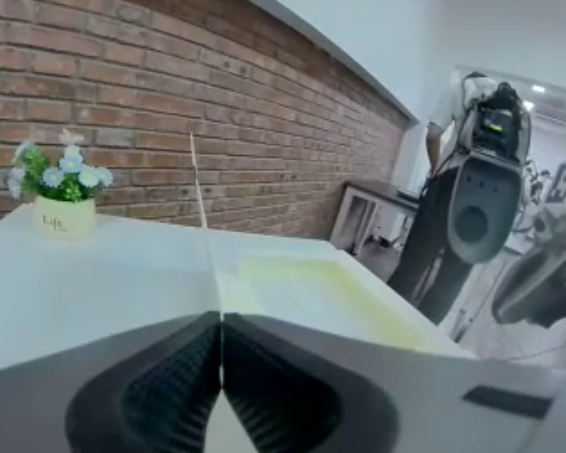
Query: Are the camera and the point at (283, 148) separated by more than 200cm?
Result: No
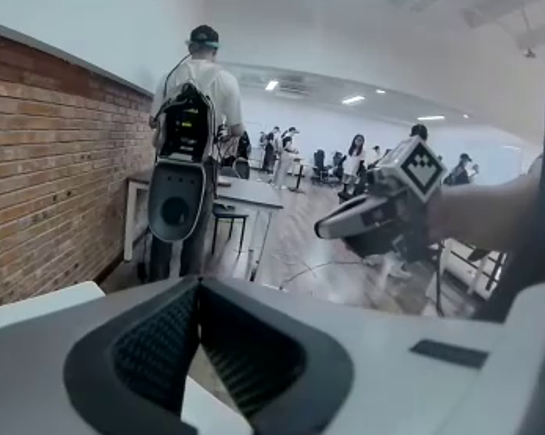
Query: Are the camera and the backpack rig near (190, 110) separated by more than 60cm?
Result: Yes
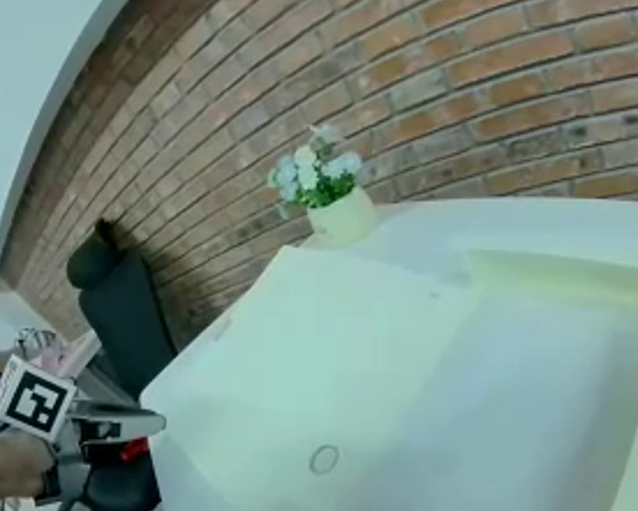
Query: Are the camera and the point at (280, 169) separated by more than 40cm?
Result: Yes
